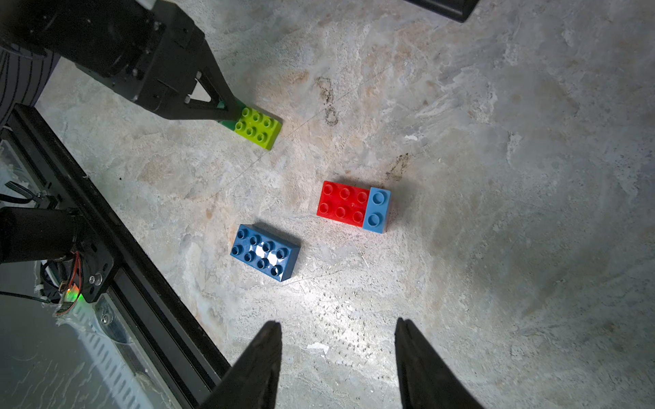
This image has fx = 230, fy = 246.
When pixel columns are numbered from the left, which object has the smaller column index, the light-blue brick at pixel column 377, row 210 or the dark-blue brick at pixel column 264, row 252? The dark-blue brick
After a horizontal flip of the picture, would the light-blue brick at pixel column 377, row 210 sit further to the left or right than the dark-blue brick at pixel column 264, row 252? Left
